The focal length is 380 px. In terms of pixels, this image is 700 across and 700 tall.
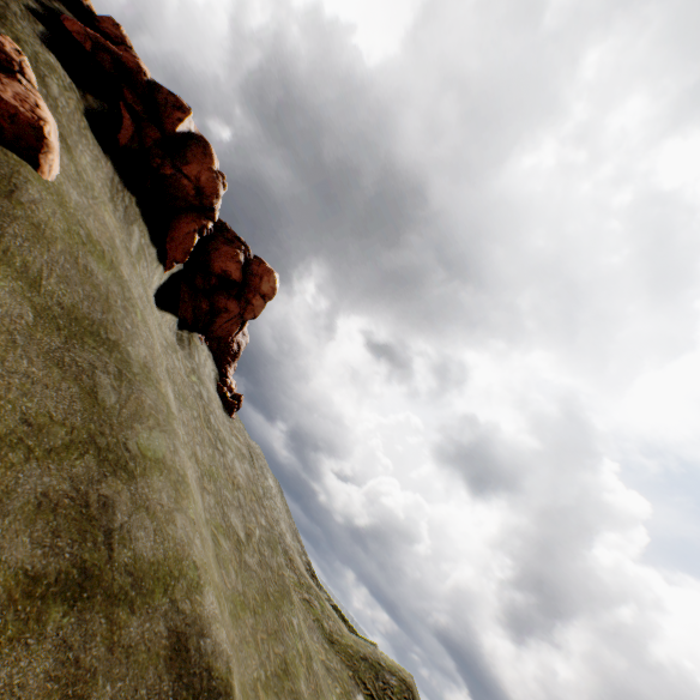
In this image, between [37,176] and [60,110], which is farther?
[60,110]

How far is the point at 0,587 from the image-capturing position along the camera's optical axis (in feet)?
21.7

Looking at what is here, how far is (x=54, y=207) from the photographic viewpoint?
10.8m

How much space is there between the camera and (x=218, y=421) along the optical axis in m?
25.2

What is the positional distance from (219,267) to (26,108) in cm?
1891

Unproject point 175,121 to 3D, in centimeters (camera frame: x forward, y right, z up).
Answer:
(2002, -930, 1205)

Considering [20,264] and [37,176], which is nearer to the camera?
[20,264]

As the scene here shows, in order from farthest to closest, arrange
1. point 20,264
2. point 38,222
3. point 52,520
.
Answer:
point 38,222 → point 20,264 → point 52,520

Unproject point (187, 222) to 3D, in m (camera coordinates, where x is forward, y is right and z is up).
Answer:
(21.42, -9.27, 7.21)

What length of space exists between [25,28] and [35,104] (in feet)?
19.5

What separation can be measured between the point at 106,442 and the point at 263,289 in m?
22.3

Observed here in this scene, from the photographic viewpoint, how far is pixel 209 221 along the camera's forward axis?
22.6m

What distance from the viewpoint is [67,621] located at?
7.40 m

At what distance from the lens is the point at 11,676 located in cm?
622

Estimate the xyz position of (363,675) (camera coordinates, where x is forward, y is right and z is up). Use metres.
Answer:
(34.36, 1.06, -29.10)

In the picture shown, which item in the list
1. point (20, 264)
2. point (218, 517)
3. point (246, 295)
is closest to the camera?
point (20, 264)

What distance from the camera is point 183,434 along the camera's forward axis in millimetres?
17850

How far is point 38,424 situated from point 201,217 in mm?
16547

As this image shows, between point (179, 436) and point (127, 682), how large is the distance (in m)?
7.98

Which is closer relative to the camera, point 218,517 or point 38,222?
point 38,222

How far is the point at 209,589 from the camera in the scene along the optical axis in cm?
1196

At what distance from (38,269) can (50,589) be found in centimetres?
749

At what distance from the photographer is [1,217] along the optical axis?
891 cm
